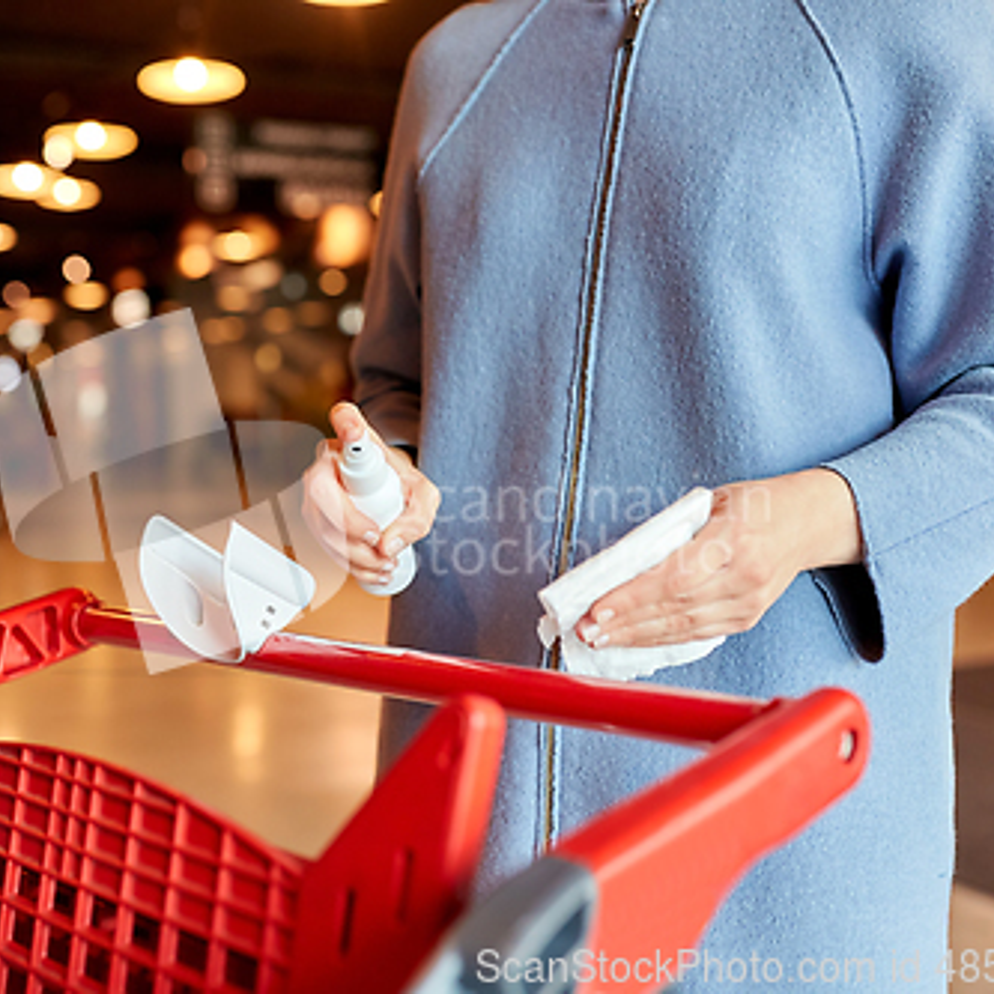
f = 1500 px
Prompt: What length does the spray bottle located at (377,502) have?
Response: around 5 inches

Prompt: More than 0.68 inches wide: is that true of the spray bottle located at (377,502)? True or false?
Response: true

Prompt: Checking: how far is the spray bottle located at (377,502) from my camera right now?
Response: around 45 inches

